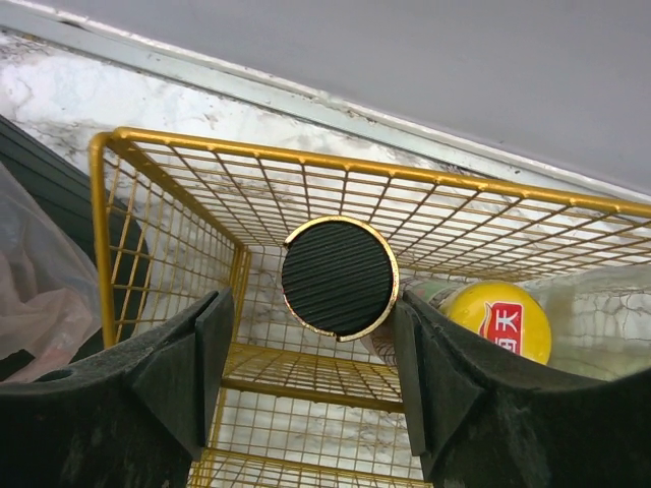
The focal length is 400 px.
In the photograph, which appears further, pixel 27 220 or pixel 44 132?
pixel 44 132

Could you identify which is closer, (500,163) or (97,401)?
(97,401)

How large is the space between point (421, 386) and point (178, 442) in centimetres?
6.1

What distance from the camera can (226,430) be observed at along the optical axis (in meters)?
0.326

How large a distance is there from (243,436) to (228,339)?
0.734ft

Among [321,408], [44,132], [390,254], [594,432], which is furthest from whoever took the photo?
[44,132]

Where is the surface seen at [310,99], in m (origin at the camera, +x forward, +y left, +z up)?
(0.378, 0.017, 0.141)

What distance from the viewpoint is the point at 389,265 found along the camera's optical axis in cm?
13.9

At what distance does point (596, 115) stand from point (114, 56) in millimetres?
415

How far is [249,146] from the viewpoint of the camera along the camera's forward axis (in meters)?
0.115

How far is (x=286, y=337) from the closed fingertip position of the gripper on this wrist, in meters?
0.200

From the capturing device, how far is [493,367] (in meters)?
0.075

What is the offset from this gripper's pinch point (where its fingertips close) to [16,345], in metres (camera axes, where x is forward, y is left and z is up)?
(0.013, 0.123, -0.021)

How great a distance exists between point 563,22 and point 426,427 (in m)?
0.223

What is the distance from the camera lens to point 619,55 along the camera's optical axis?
0.720ft

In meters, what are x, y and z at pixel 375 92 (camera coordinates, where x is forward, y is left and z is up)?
(0.340, -0.040, 0.132)

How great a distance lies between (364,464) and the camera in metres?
0.324

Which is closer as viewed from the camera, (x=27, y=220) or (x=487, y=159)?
(x=27, y=220)

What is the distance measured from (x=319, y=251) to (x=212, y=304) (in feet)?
0.132

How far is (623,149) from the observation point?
30.7cm

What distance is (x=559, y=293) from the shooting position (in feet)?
0.457

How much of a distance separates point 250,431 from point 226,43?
33.1cm

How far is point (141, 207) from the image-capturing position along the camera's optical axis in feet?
1.163

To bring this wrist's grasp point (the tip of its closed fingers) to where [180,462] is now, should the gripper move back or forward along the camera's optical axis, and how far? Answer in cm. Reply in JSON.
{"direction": "back", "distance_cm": 5.4}

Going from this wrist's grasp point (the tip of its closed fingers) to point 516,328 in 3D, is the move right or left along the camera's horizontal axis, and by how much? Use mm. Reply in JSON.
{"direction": "right", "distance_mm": 61}

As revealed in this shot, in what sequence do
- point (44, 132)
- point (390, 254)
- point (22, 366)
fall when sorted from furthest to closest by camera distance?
point (44, 132) > point (22, 366) > point (390, 254)

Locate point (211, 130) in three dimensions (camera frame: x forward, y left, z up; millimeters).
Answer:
(364, 108, 107)
